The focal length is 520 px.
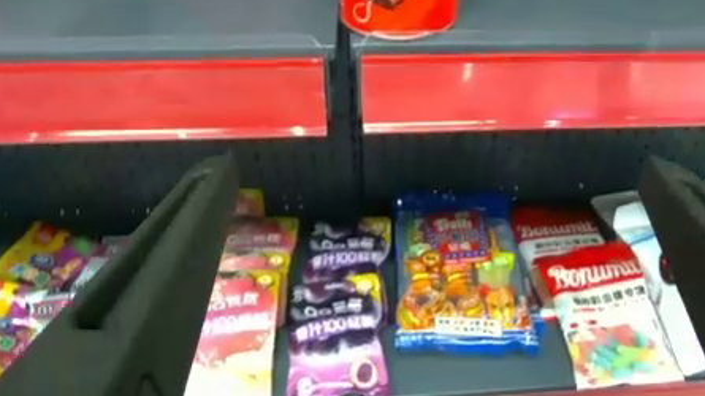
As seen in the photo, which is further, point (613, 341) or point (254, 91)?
point (613, 341)

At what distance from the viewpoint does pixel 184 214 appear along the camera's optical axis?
105 millimetres

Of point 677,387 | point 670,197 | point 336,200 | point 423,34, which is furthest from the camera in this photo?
point 336,200

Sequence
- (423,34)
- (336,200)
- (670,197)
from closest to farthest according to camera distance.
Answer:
(670,197)
(423,34)
(336,200)

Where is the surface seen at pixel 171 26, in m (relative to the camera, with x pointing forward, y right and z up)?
(0.289, -0.096, 0.093)

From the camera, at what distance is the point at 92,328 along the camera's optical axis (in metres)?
0.084

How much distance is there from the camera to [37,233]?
74.0 centimetres

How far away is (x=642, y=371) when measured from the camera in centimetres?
53.8

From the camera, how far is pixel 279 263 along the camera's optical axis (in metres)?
0.656

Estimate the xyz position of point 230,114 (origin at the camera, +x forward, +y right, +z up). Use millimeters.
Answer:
(273, -62, 42)

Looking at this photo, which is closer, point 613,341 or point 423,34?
point 423,34

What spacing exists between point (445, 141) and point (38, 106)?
0.487m

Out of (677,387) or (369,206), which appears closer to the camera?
(677,387)

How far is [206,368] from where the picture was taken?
1.864 ft

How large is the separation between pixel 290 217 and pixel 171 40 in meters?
0.475

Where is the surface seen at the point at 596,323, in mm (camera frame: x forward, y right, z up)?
(566, 280, -145)

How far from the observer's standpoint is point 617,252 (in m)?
0.616

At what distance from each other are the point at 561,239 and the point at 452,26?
18.46 inches

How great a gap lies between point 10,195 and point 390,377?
1.806ft

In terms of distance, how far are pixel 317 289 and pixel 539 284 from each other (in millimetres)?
271

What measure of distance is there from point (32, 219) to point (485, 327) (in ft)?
2.049

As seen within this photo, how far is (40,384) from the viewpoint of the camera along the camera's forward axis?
7.3cm

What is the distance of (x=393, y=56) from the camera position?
0.259 metres
